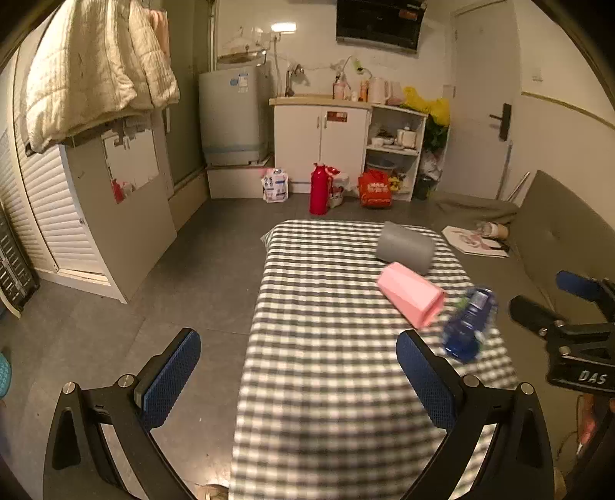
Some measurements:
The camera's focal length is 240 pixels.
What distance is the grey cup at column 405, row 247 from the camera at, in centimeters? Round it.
38 cm.

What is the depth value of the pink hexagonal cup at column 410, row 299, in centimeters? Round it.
Estimated at 29 cm.

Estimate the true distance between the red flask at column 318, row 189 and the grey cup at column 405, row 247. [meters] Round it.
1.24 m or so.

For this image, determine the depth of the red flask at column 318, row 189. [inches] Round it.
About 60 in from the camera.

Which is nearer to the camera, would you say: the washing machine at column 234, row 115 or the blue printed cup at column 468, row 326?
The closer one is the blue printed cup.

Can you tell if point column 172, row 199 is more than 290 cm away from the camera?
Nope

